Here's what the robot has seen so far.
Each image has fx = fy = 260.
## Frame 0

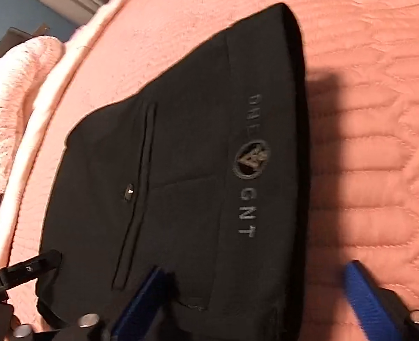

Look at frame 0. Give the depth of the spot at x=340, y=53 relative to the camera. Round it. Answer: 14 cm
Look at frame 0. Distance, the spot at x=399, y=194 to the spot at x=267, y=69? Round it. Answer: 8 cm
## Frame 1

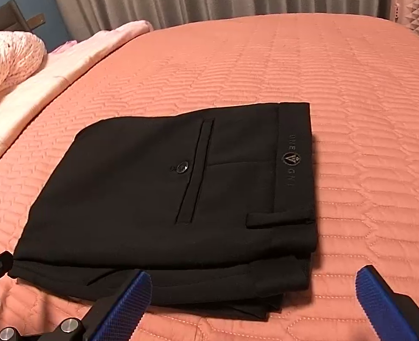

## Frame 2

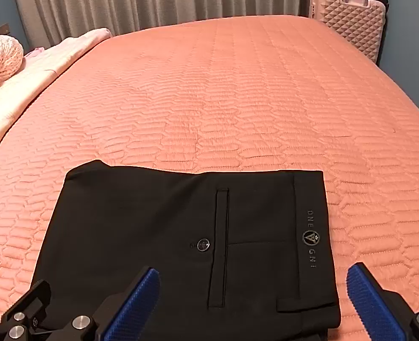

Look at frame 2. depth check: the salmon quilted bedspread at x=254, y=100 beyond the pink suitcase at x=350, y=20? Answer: no
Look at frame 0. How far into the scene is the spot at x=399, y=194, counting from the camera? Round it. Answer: 9 cm
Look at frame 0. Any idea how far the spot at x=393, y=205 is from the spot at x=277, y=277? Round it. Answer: 6 cm
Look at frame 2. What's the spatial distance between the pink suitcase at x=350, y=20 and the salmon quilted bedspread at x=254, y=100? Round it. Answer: 111 cm
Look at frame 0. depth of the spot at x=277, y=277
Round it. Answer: 7 cm
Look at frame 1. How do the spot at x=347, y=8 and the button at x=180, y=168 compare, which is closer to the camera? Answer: the button at x=180, y=168
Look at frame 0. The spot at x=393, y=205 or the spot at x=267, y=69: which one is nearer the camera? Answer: the spot at x=393, y=205
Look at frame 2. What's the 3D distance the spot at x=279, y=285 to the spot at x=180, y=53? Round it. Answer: 71 cm
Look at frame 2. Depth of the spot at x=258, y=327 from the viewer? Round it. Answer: 16 cm
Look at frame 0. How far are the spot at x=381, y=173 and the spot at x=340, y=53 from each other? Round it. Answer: 9 cm
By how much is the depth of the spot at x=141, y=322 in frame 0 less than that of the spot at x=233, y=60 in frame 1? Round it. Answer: 41 cm
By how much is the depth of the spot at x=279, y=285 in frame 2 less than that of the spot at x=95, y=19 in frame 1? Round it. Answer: 113 cm
